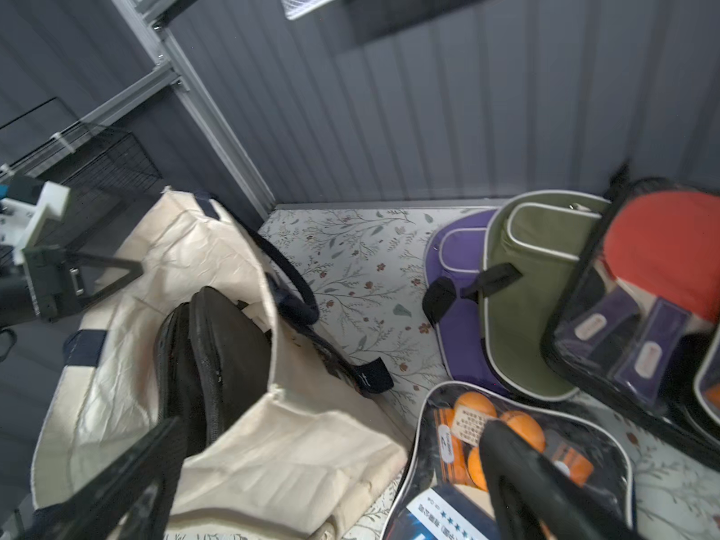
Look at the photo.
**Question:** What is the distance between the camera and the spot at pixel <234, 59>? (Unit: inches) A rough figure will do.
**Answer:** 23 in

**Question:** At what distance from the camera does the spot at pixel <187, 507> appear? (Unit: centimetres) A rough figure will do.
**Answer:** 19 cm

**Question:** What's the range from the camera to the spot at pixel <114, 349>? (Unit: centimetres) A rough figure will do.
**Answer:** 32 cm

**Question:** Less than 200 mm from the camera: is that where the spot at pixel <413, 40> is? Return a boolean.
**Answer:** False

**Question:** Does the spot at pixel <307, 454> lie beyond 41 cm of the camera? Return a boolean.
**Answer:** False

